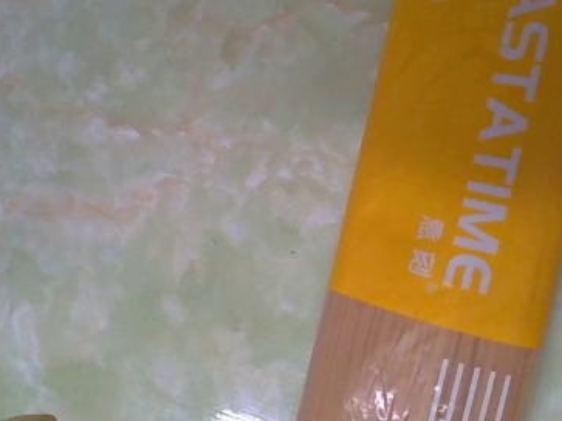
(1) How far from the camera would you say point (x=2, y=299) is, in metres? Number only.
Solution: 0.356
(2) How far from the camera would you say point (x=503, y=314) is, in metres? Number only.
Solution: 0.209
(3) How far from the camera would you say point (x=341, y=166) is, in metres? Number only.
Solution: 0.266
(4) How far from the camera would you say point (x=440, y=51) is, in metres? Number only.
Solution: 0.226
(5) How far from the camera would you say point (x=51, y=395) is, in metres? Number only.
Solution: 0.334
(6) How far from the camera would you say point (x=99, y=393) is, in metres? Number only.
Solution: 0.319
